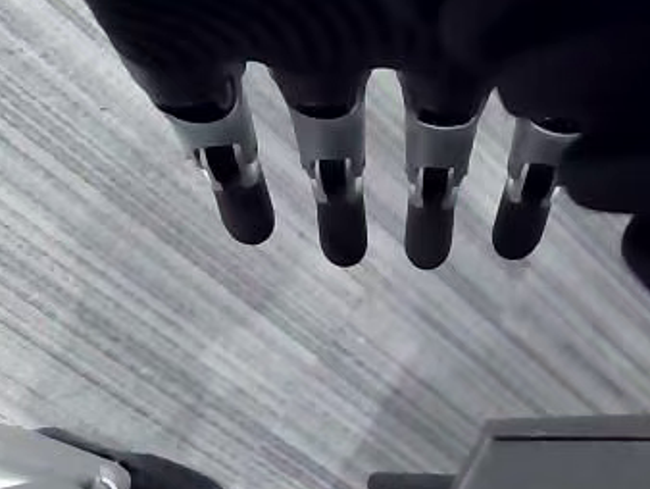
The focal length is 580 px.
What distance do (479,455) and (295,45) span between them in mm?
398

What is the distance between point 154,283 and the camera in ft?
2.018

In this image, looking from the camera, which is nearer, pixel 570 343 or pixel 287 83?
pixel 287 83

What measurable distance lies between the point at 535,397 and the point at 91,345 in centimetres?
48.8

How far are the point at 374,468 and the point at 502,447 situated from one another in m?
0.259

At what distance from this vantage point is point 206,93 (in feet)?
0.364

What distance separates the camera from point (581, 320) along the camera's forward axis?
28.00 inches

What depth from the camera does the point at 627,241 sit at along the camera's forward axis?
7.5cm

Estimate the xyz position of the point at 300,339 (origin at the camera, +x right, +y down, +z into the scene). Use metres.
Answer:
(-0.025, 0.101, 0.630)

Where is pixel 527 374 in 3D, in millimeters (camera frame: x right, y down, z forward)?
(250, 159, 680)

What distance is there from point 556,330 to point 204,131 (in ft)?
2.162

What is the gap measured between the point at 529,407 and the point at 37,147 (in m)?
0.579

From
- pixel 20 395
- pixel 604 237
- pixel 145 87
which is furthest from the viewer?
pixel 604 237

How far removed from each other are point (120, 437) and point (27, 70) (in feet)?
1.133

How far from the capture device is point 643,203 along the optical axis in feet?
0.208

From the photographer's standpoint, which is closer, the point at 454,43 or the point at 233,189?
the point at 454,43

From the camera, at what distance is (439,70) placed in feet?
0.321

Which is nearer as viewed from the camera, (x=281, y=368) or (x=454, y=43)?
(x=454, y=43)

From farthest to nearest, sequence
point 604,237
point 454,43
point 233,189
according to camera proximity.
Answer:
point 604,237, point 233,189, point 454,43

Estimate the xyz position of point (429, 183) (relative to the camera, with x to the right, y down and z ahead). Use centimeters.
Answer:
(2.8, -1.6, 15.7)

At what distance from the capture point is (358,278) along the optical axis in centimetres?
65.6

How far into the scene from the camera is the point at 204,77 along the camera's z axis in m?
0.104

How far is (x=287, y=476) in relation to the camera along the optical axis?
1.963ft
